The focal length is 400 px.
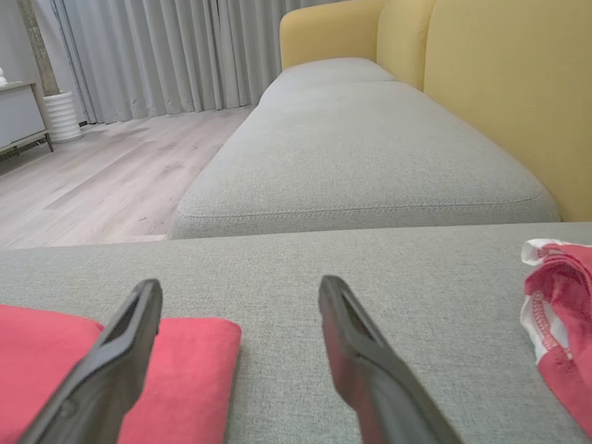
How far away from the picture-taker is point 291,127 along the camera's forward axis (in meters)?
0.87

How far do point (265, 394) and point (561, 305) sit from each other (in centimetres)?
16.2

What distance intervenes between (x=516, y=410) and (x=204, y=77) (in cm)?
382.2

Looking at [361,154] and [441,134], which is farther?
[441,134]

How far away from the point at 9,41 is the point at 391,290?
12.088 feet

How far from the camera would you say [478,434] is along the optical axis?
0.19 m

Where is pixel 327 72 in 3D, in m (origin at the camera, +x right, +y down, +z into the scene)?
(0.142, -0.716, 2.006)

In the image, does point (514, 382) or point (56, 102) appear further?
point (56, 102)

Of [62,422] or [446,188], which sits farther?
[446,188]

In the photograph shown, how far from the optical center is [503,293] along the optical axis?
0.944 ft

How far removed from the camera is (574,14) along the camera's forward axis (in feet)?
1.95

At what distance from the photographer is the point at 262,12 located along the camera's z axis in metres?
3.41

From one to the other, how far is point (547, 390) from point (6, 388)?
0.887ft

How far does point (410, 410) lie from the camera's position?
0.230 feet

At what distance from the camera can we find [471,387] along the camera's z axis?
0.21 metres

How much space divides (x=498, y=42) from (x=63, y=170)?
7.516ft

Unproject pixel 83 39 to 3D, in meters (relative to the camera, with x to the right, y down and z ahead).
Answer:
(-1.950, -1.692, 3.500)

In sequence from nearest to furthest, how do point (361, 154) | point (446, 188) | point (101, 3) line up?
point (446, 188) → point (361, 154) → point (101, 3)

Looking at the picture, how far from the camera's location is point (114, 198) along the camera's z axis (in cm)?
169.6

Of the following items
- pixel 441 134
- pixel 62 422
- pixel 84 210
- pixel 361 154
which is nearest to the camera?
pixel 62 422

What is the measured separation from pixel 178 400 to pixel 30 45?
12.706ft

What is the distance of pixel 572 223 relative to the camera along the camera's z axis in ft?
1.39

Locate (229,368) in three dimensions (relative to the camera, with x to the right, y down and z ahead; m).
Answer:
(-0.036, 0.079, 0.204)
